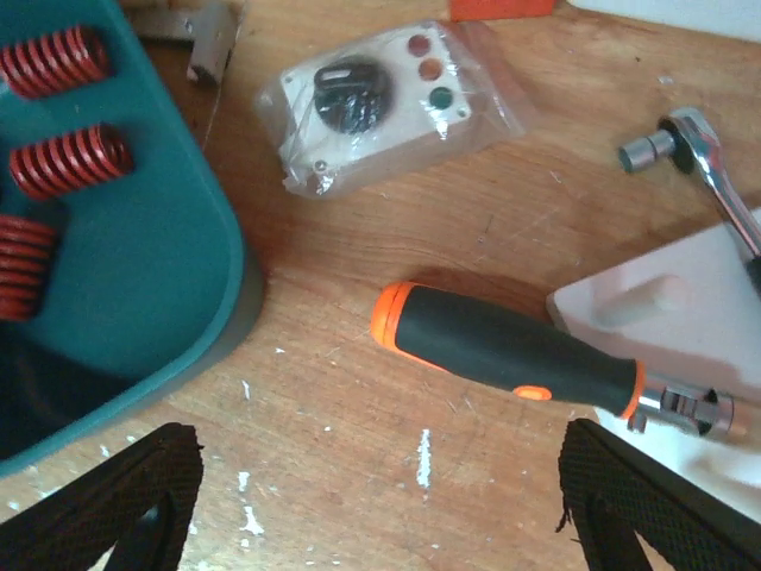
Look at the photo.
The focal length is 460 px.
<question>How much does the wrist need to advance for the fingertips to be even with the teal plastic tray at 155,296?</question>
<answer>about 146 mm</answer>
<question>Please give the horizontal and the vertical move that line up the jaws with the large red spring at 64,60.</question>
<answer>180 mm left / 69 mm up</answer>
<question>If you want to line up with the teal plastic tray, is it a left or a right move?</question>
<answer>left</answer>
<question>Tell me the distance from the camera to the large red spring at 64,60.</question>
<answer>about 256 mm</answer>
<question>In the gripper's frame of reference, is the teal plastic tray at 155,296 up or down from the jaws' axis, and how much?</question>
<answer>46 mm down</answer>
